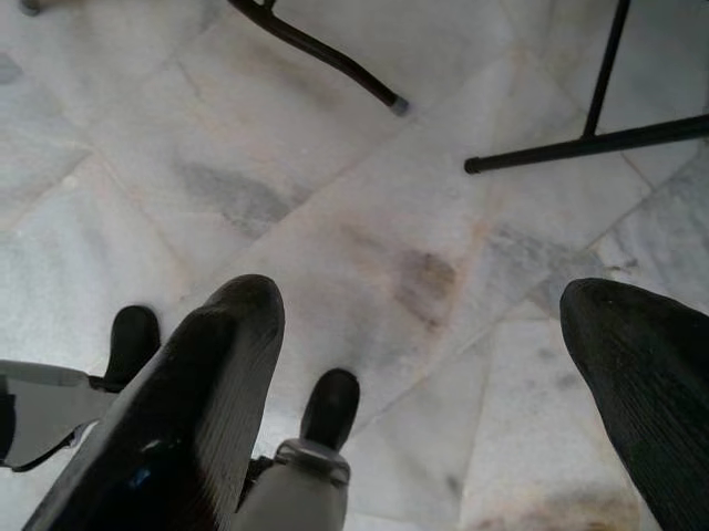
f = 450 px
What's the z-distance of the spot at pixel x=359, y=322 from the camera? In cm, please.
66.8 cm
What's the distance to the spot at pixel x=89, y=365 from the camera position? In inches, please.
26.4 in
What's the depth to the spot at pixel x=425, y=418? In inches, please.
25.7 in
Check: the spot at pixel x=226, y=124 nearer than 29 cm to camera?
no
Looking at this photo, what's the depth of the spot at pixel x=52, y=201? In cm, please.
69.5 cm
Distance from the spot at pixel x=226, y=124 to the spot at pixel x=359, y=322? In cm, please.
37.2 cm
